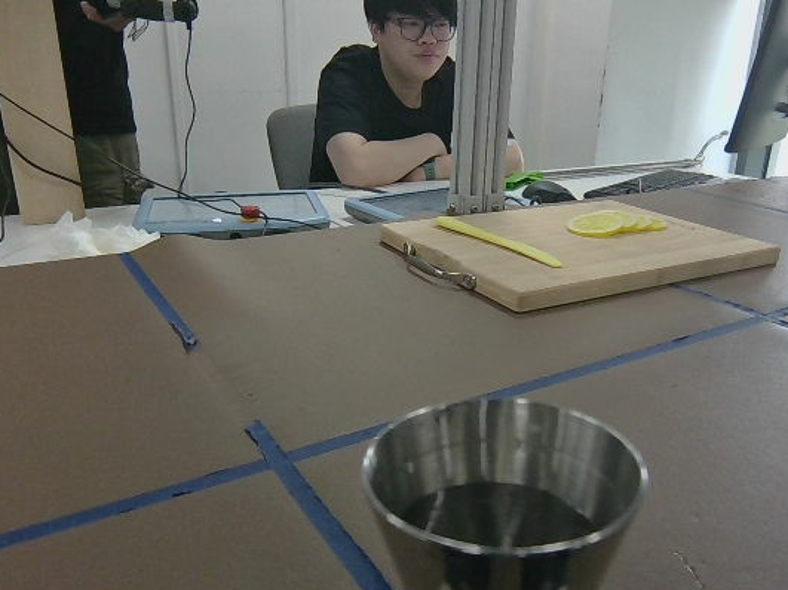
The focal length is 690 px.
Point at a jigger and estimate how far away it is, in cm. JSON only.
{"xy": [505, 501], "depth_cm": 19.6}
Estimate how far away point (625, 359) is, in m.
0.47
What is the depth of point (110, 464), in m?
0.33
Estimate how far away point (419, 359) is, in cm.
45.5
